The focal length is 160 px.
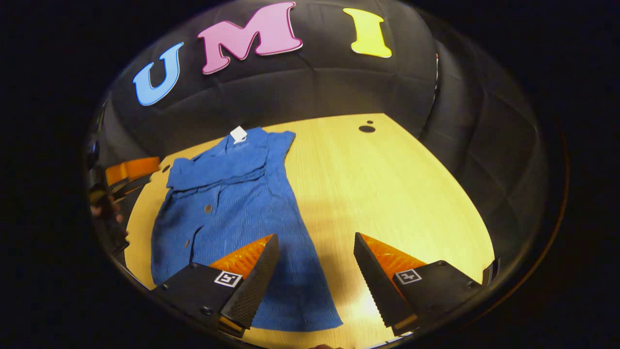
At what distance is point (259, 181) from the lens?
0.299m

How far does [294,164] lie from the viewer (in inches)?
13.94

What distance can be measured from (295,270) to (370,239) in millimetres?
111

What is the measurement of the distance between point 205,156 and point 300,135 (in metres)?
0.327

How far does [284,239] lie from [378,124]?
51.5 centimetres

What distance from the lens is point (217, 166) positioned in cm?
34.1

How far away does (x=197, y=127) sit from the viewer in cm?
49.3

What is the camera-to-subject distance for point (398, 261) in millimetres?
83

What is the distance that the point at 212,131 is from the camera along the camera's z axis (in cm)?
53.3

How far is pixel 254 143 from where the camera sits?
0.440m

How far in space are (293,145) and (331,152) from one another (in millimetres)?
113

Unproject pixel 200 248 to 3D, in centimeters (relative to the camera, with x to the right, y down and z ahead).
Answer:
(-18.7, 13.5, 18.5)

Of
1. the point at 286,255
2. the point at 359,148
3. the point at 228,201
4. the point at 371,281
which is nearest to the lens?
the point at 371,281

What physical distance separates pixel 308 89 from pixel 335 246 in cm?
53.1

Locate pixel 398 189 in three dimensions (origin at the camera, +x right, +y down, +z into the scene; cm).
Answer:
(16.9, 2.5, 26.6)

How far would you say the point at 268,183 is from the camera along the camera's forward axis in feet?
0.952

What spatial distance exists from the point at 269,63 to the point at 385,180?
0.514 m

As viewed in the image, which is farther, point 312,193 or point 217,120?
point 217,120

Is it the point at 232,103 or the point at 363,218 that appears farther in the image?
the point at 232,103

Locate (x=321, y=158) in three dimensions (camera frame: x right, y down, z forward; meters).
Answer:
(0.025, -0.054, 0.363)

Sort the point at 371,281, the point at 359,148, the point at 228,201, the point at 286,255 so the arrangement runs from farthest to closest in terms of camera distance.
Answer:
the point at 359,148
the point at 228,201
the point at 286,255
the point at 371,281

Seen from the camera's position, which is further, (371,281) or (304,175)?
(304,175)

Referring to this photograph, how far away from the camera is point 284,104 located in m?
0.498
